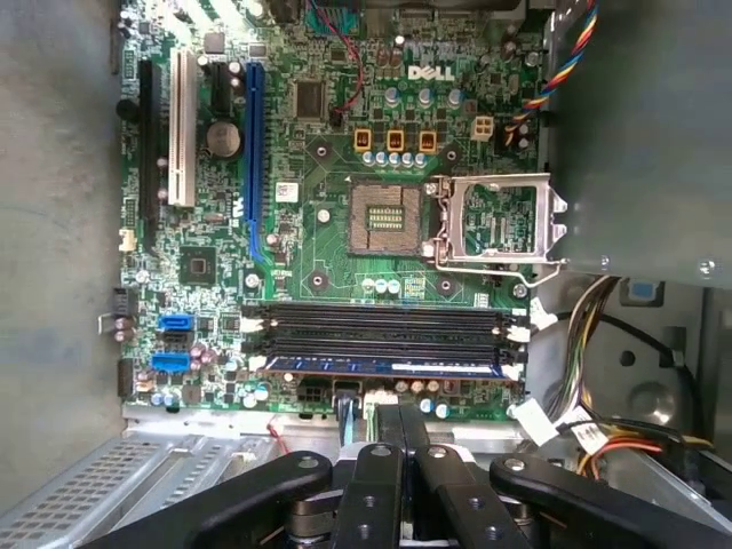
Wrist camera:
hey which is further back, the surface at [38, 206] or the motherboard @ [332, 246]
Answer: The motherboard @ [332, 246], by depth.
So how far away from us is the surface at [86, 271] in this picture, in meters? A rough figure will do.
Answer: It's roughly 0.25 meters from the lens.
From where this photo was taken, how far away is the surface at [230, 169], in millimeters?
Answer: The camera is 266 millimeters from the surface at [230, 169].
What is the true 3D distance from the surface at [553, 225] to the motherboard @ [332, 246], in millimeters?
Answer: They're about 122 millimeters apart.
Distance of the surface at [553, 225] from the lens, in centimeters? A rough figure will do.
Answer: Somewhere near 24 centimeters.
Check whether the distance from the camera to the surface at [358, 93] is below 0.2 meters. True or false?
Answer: False
